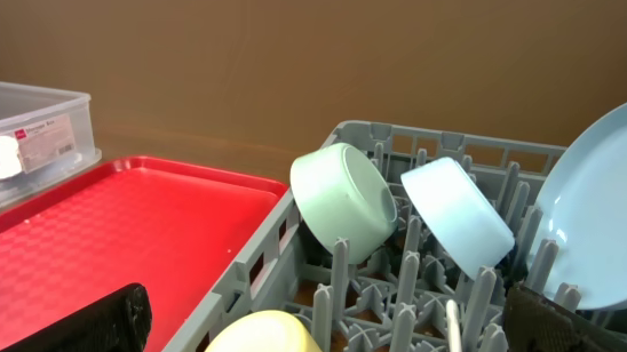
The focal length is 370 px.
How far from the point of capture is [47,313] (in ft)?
1.07

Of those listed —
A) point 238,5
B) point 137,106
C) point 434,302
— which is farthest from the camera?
point 137,106

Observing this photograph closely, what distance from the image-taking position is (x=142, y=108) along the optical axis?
742 mm

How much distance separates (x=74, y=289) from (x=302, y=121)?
40.9cm

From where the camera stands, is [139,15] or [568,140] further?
[139,15]

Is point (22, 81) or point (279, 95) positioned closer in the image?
point (279, 95)

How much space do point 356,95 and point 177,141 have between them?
340mm

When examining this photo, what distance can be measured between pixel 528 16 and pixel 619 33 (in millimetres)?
115

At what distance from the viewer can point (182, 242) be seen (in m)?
0.42

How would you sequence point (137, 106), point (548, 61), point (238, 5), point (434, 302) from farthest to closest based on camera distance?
point (137, 106) → point (238, 5) → point (548, 61) → point (434, 302)

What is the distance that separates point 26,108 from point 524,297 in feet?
2.49

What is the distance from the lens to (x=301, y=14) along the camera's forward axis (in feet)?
1.88

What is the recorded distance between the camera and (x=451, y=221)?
29.3cm

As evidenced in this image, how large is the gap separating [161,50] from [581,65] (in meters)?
0.67

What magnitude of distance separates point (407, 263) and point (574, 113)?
41.3cm

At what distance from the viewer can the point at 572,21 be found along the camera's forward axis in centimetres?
46.9

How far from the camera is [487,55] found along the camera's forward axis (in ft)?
1.69

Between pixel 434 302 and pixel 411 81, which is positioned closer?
pixel 434 302

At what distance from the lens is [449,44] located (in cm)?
52.6

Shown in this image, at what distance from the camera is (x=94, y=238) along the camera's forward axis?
0.42 metres

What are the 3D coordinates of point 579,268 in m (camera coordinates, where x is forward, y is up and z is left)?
(0.308, -0.079, -0.227)

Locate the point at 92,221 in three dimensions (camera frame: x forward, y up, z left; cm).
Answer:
(45.0, -5.4, 26.3)

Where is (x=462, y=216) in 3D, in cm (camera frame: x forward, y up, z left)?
(29.2, -3.2, -11.9)
